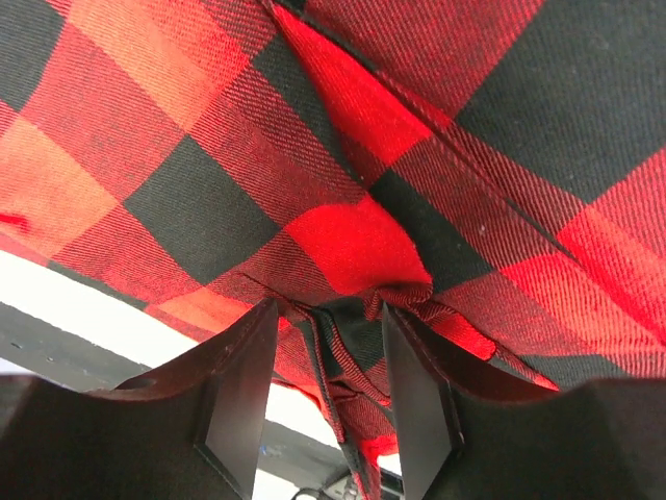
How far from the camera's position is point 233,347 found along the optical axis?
0.315ft

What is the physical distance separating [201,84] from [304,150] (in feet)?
0.097

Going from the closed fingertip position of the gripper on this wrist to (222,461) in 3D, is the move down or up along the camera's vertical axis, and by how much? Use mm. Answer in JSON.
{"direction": "down", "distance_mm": 21}

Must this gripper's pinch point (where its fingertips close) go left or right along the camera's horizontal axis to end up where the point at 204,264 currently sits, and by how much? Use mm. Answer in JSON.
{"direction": "left", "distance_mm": 44}

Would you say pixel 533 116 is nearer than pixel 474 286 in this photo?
Yes

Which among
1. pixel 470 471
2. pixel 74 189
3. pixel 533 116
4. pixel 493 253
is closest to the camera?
pixel 470 471

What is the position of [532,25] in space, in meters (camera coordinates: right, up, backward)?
(0.038, 0.044, -0.078)

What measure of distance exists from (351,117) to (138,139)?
0.204 feet

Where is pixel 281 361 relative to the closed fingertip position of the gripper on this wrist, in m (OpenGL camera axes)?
(-0.021, -0.027, -0.028)

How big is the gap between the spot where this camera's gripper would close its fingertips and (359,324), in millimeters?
13

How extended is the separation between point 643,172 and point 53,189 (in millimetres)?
170

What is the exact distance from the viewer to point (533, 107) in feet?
0.288

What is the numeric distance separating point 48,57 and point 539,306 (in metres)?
0.152

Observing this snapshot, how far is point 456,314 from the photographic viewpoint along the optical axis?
0.452 feet

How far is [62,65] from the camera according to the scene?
0.347 feet

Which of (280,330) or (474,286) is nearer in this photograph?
(474,286)

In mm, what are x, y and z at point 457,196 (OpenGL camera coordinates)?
(32, 15, -105)

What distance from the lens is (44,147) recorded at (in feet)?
0.414

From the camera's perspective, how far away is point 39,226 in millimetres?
149

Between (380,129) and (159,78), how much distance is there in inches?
2.24

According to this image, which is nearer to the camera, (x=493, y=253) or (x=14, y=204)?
(x=493, y=253)

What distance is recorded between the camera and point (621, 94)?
0.269ft

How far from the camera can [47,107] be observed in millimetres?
116

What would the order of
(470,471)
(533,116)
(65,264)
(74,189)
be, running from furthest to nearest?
1. (65,264)
2. (74,189)
3. (533,116)
4. (470,471)

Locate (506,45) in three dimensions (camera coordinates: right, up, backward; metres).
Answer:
(0.035, 0.042, -0.082)

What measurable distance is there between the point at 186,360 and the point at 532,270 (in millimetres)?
92

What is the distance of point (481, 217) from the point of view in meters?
0.107
